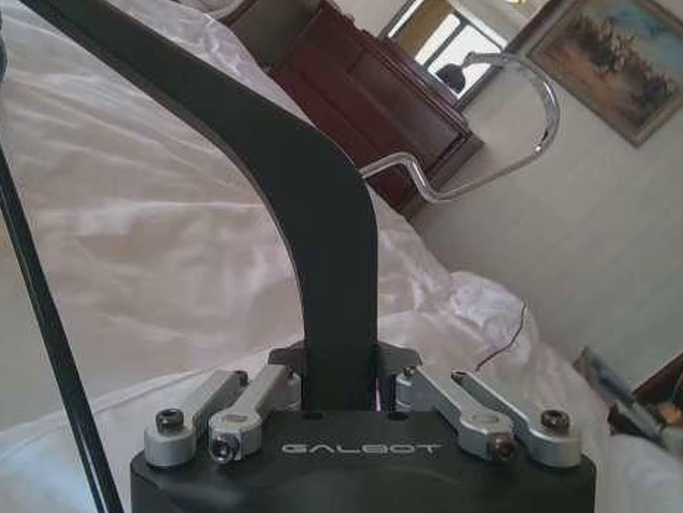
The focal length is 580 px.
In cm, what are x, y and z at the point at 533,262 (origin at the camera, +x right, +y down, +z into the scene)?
(110.3, 3.0, 336.2)

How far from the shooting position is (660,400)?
307.5 centimetres

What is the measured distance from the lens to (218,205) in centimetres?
79.8

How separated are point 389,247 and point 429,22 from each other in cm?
251.3

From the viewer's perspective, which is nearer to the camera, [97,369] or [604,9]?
[97,369]

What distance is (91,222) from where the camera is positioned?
0.563 meters

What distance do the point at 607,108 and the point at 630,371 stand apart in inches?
56.87

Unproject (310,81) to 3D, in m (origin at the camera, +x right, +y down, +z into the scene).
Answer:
(-0.177, -1.000, 3.230)

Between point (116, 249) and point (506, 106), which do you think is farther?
point (506, 106)

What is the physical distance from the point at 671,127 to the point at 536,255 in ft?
3.152

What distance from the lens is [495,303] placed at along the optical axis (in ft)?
4.388

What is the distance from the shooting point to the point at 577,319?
330.7 centimetres

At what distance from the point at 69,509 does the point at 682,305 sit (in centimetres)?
341.6

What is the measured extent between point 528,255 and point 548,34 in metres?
1.250

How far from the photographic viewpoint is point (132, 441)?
0.366 m

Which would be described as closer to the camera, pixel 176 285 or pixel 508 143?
pixel 176 285

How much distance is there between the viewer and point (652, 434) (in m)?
1.775

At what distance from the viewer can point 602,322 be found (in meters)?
3.262

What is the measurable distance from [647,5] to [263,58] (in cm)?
215.7

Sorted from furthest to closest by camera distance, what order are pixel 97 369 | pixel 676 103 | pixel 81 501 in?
1. pixel 676 103
2. pixel 97 369
3. pixel 81 501

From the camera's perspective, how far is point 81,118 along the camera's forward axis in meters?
0.688

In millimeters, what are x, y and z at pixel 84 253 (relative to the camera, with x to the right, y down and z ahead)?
(-236, -3, 516)

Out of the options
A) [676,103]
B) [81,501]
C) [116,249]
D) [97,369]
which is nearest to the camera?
[81,501]
